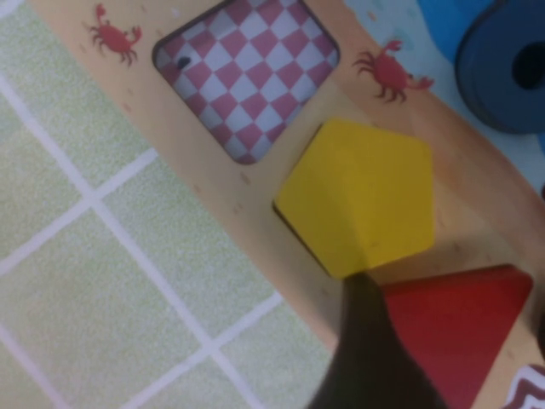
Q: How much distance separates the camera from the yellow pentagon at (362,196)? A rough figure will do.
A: 5 inches
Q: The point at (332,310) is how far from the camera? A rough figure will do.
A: 5 inches
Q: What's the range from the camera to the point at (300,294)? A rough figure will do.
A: 5 inches
